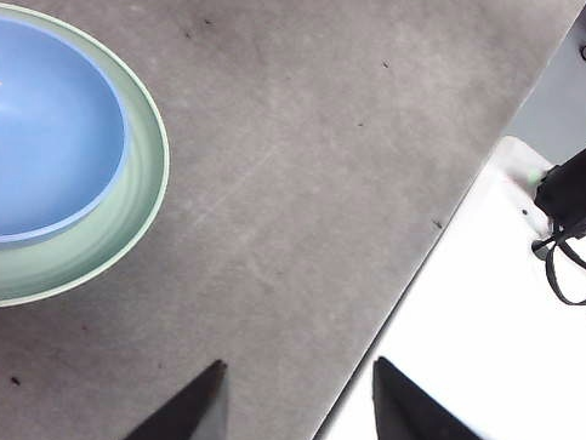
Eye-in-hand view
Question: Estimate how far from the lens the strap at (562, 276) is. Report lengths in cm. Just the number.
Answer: 47.6

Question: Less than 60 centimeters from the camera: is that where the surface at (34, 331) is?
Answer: Yes.

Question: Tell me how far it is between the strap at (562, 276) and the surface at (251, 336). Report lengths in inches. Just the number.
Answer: 11.5

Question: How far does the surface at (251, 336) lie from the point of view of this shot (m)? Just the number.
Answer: 0.350

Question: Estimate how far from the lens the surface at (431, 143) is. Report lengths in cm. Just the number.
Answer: 49.1

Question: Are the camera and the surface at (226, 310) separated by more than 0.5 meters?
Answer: No.

